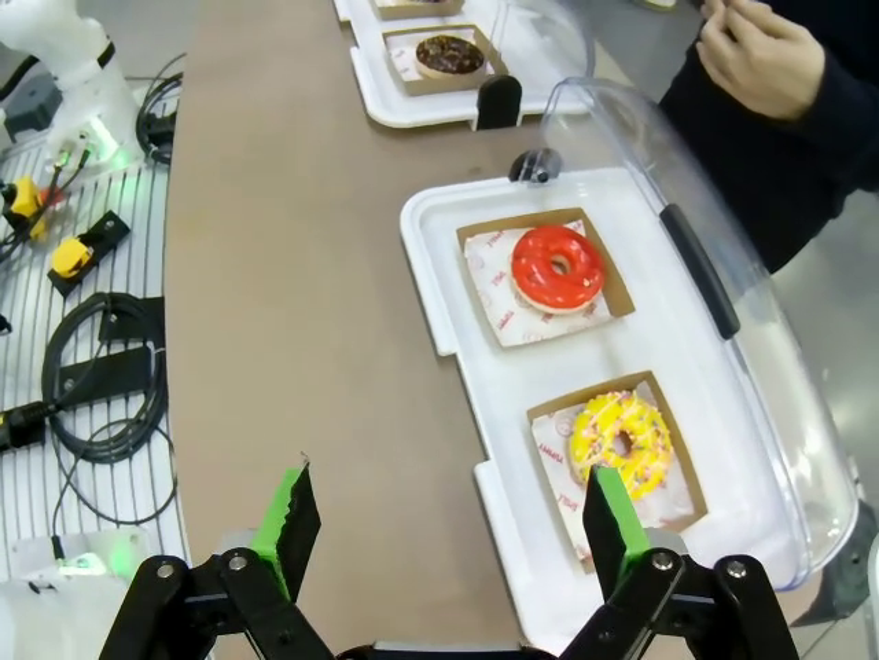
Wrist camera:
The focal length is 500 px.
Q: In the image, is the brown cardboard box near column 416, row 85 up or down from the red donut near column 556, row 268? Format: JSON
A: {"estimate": "up"}
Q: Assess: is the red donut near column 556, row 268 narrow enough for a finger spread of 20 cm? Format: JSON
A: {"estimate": true}
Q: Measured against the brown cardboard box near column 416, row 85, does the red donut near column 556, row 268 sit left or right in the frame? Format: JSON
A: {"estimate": "right"}
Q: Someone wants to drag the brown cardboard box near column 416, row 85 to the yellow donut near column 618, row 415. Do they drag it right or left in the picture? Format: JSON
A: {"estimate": "right"}
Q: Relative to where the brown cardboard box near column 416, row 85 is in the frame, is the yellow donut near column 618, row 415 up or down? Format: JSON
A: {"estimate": "down"}
